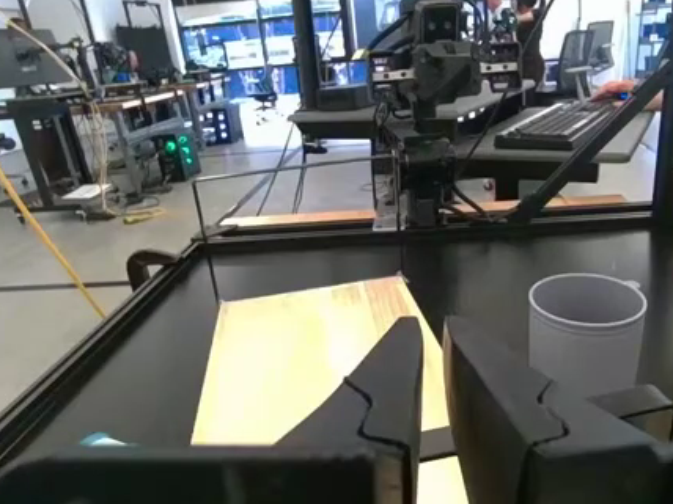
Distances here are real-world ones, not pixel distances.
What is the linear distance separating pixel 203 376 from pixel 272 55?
16.478 ft

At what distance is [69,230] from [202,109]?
1863 mm

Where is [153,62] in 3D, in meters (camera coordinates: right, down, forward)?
(-1.673, -1.755, 4.875)

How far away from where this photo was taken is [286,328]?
49.0 centimetres

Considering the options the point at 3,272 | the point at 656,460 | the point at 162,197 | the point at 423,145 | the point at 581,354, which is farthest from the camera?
the point at 162,197

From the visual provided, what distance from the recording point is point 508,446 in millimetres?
64

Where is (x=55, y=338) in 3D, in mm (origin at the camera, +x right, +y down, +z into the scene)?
(-1347, 419, 2588)

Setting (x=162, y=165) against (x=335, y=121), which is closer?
(x=335, y=121)

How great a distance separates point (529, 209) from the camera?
76.6 centimetres

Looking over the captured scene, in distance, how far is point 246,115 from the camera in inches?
209.65

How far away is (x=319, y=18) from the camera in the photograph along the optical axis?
1230mm

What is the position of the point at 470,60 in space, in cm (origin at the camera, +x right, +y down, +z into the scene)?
(15.3, -21.8, 56.6)

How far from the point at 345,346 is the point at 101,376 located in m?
0.267

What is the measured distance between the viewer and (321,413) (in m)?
0.067

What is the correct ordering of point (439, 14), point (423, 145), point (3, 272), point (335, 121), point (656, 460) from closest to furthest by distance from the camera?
point (656, 460)
point (439, 14)
point (423, 145)
point (335, 121)
point (3, 272)

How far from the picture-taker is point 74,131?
4464 mm

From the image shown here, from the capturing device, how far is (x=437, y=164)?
736mm

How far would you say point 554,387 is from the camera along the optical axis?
70mm

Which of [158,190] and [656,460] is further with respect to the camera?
[158,190]

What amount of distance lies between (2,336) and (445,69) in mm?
2802

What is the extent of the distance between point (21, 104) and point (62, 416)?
4.275m

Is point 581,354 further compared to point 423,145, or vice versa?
point 423,145

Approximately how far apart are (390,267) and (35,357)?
2293 mm
